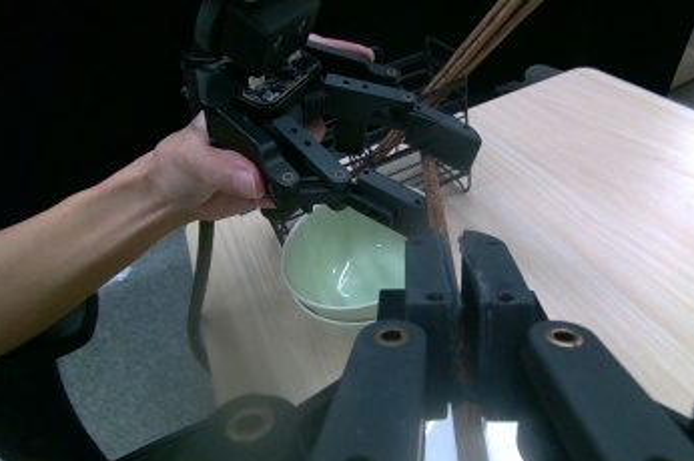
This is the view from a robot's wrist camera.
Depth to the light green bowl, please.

14.4 inches

